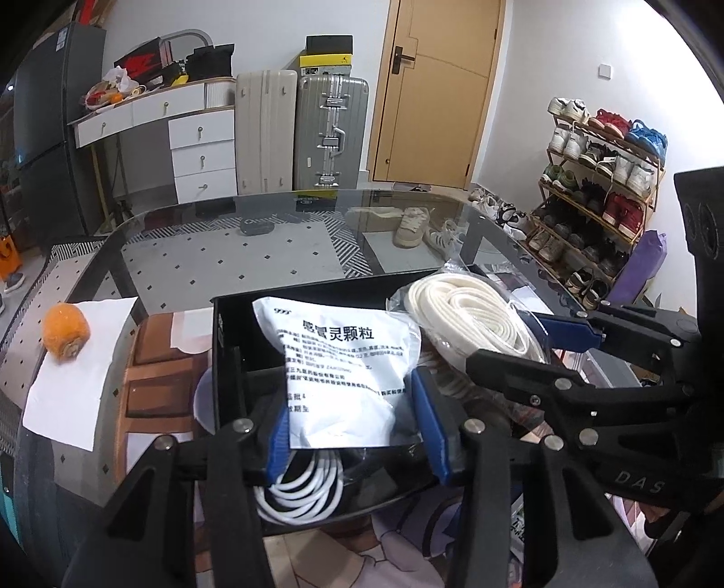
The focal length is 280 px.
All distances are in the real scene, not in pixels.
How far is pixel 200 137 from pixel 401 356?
1379 millimetres

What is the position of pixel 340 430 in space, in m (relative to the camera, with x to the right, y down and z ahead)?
(-0.006, 0.047, 0.094)

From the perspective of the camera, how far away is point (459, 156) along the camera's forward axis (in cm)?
183.2

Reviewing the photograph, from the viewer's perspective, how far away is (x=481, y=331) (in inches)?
5.05

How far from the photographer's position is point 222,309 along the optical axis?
143mm

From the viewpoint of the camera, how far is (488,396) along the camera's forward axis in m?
0.120

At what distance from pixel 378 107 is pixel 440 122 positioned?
0.466 metres

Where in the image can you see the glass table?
(190,272)

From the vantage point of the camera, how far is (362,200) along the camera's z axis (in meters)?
0.447

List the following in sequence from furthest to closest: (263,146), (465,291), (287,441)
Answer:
(263,146) > (465,291) > (287,441)

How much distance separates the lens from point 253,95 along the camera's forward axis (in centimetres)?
92.1

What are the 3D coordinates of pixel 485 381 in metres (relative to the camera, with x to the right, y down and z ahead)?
(0.055, 0.035, 0.108)

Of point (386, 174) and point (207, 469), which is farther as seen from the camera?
point (386, 174)

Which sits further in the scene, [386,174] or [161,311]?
[386,174]

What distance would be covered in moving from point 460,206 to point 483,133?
1.789 metres

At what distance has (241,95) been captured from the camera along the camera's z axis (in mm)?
899

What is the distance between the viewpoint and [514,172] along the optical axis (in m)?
1.565

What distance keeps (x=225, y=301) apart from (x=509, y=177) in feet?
6.787
